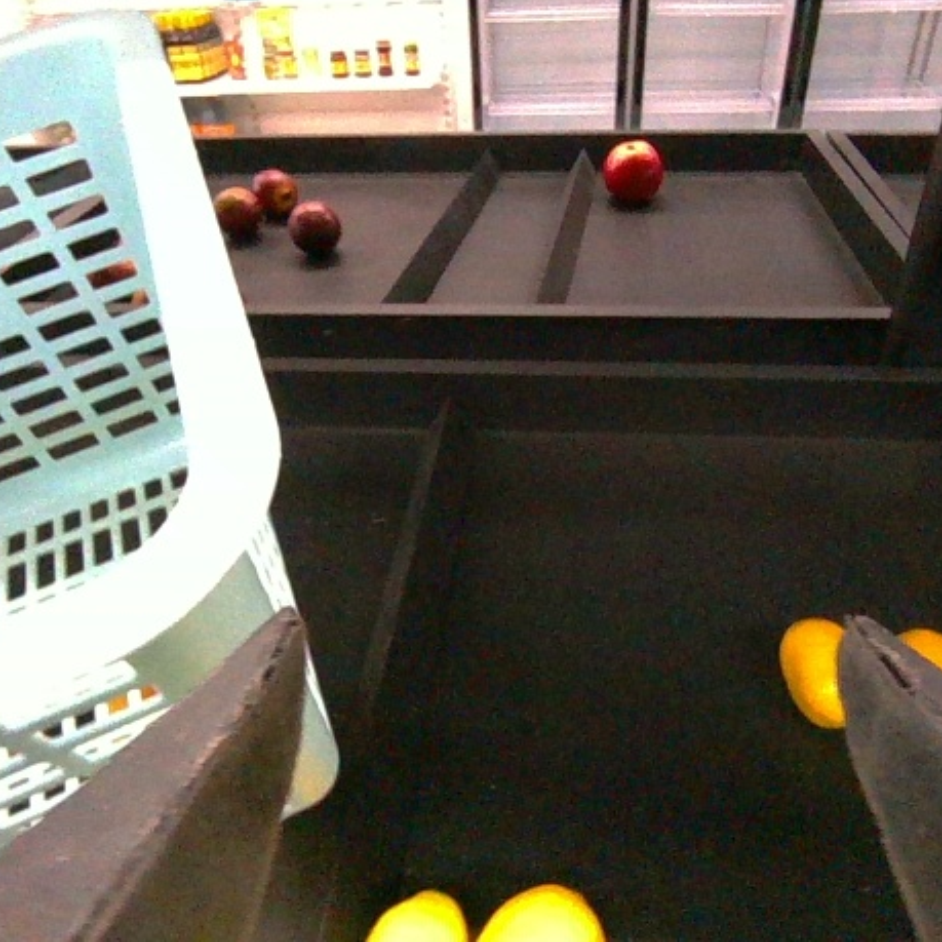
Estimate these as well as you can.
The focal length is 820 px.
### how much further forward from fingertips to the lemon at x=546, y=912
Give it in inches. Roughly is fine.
roughly 7in

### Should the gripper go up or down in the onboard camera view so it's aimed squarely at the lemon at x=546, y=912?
down

